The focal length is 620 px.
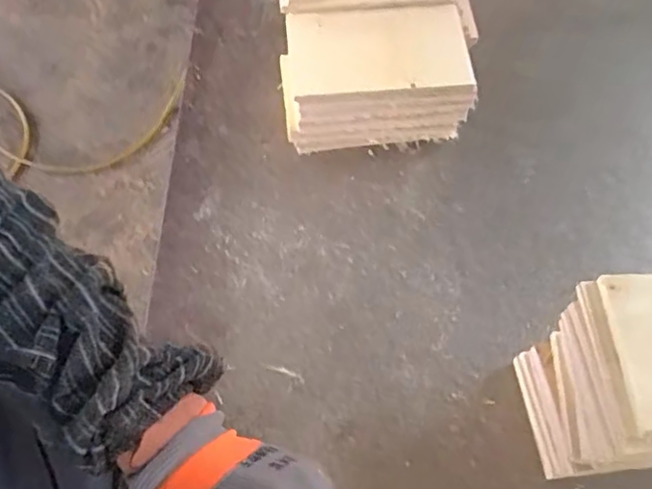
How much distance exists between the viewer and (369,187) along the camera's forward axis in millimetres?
707

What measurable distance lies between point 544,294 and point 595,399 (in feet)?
0.699

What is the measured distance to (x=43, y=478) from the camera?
0.415 metres

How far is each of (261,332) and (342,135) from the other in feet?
0.794

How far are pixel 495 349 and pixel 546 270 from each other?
0.371ft

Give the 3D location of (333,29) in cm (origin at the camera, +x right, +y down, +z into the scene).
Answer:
(0.6, -22.5, 70.6)

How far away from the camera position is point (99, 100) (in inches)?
74.17

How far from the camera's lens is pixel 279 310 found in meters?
0.617

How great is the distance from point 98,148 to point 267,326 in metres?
1.443

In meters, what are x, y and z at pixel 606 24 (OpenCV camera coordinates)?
(0.410, -0.315, 0.986)

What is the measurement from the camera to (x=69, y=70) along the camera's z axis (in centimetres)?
190.3

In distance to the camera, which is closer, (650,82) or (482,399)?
(482,399)

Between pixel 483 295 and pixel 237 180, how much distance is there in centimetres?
30.0

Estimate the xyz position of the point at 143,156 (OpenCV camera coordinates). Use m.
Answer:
(-0.501, -0.229, 1.714)

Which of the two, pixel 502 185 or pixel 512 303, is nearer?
pixel 512 303

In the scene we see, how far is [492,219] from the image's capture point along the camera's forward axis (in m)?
0.697

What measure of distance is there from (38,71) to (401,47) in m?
1.534

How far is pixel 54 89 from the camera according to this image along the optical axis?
189.3 cm

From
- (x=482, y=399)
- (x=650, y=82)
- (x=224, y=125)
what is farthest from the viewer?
(x=650, y=82)

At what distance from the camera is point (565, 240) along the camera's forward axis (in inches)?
26.91

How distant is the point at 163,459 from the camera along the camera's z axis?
0.349 m

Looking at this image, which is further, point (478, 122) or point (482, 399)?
point (478, 122)

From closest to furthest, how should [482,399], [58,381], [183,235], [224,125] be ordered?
1. [58,381]
2. [482,399]
3. [183,235]
4. [224,125]
